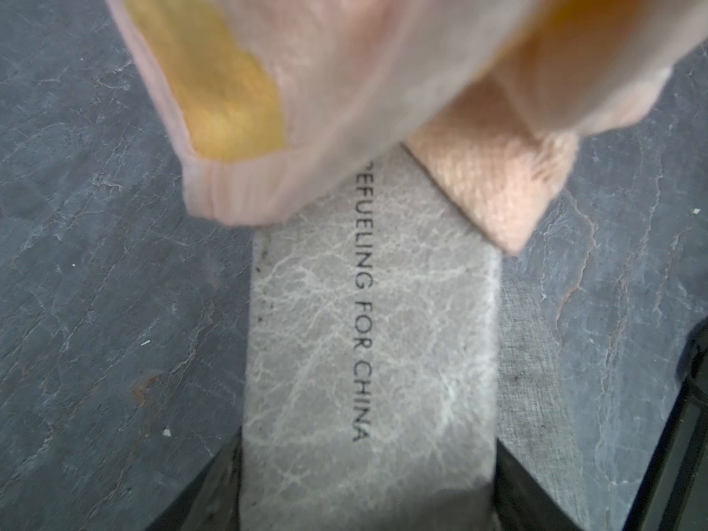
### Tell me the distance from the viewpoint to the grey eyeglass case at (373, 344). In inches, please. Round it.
roughly 3 inches

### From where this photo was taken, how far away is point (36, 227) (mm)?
roughly 209 millimeters

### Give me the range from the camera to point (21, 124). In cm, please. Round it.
roughly 23 centimeters

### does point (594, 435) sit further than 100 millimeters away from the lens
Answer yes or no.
yes

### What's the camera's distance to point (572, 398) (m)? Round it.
roughly 0.20 meters

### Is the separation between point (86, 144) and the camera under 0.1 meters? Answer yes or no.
no

